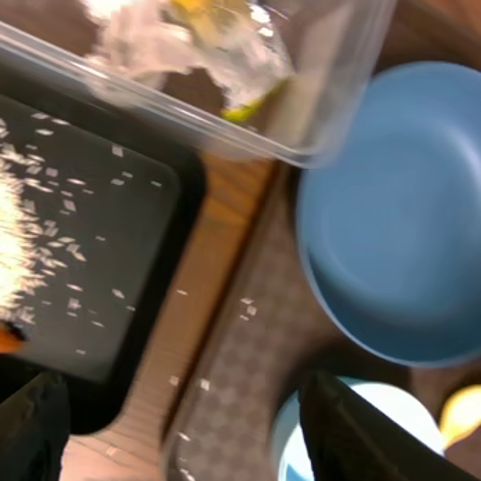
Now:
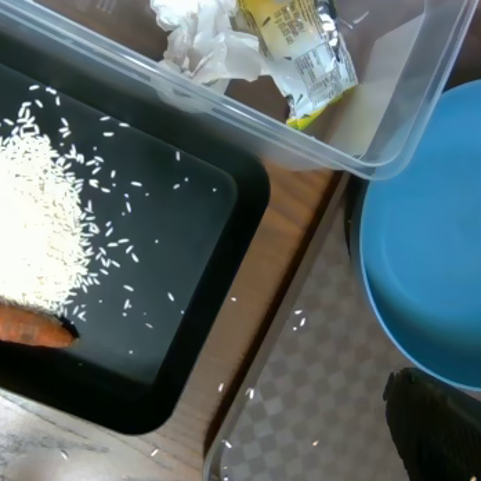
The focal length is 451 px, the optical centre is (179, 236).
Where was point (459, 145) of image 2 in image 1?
[393, 131]
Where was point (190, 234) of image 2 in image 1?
[134, 230]
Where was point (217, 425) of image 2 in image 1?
[171, 418]
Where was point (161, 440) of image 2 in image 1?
[117, 438]
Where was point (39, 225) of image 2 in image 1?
out of view
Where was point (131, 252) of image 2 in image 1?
[77, 251]
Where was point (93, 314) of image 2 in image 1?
[40, 316]
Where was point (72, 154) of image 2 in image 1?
[10, 154]
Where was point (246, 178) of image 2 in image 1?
[187, 172]
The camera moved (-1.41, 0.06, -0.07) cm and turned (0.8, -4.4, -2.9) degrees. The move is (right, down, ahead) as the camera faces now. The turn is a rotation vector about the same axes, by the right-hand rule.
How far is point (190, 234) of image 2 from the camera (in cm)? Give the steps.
Same point in image 1: (134, 230)
Lens distortion: small
Corrected for the turn = (134, 230) rotated by (-0.8, 4.4, 2.9) degrees = (169, 235)
Shift in x = 169 - 190 = -21 px
Pixels from centre = 169 - 179 = -10 px
Depth = (focal length · move right - pixels from centre · move ahead) / shift = (451 · (-1.41) - (-10) · (-0.07)) / (-21) = (-635.91 - 0.7) / (-21) = -636.61 / (-21) = 30.3 cm
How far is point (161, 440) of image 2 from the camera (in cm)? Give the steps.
Same point in image 1: (117, 438)
Lens distortion: small
Corrected for the turn = (117, 438) rotated by (-0.8, 4.4, 2.9) degrees = (141, 441)
Shift in x = 141 - 161 = -20 px
Pixels from centre = 141 - 179 = -38 px
Depth = (focal length · move right - pixels from centre · move ahead) / shift = (451 · (-1.41) - (-38) · (-0.07)) / (-20) = (-635.91 - 2.66) / (-20) = -638.57 / (-20) = 31.9 cm
